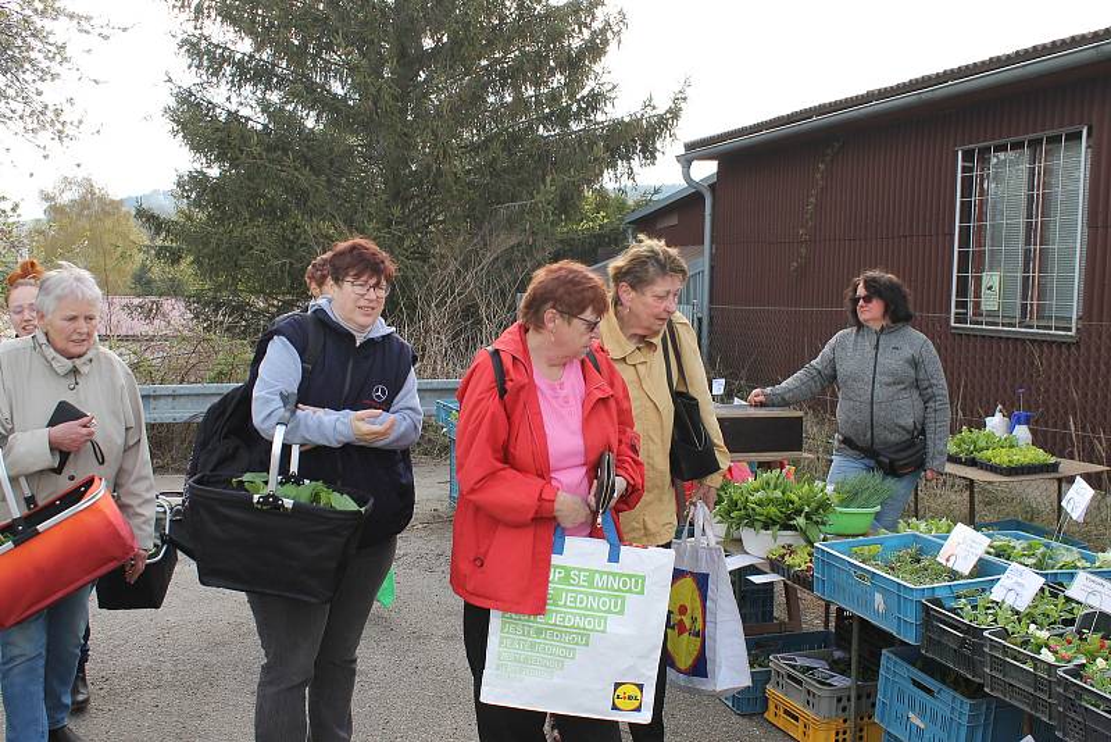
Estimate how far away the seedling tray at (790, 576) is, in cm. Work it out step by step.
Opposite edges: (769, 569), (814, 569)
Physical size ≈ 19.4 cm
Size in pixels = 814 − 769 = 45 px
Focal length ≈ 970 px
Depth = focal length × physical size / size in pixels = 970 × 19.4 / 45 = 418.2 cm
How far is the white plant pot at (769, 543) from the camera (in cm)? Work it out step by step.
Opposite edges: (740, 538), (805, 543)
Physical size ≈ 30.6 cm
Size in pixels = √((805 − 740)² + (543 − 538)²) = 65 px
Depth = focal length × physical size / size in pixels = 970 × 30.6 / 65 = 456.6 cm
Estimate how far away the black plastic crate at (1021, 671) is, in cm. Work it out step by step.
Opposite edges: (989, 632), (1053, 723)
Physical size ≈ 35.5 cm
Size in pixels = √((1053 − 989)² + (723 − 632)²) = 111 px
Depth = focal length × physical size / size in pixels = 970 × 35.5 / 111 = 310.2 cm
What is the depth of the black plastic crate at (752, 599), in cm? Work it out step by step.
Opposite edges: (752, 565), (752, 625)
Physical size ≈ 32.2 cm
Size in pixels = 625 − 565 = 60 px
Depth = focal length × physical size / size in pixels = 970 × 32.2 / 60 = 520.6 cm
